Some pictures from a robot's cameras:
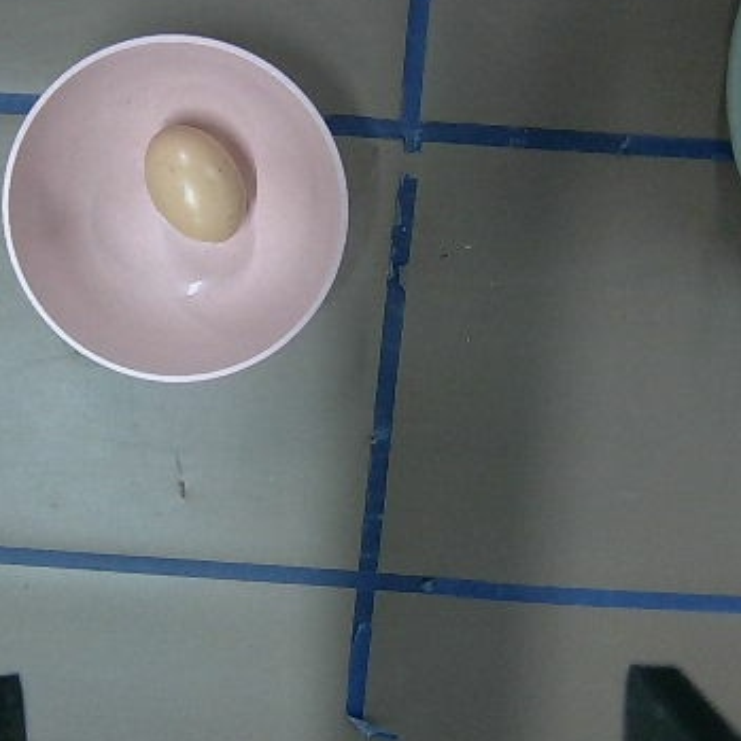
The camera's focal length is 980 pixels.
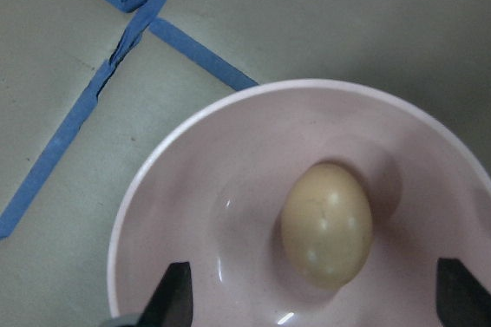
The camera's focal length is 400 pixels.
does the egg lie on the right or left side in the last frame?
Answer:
right
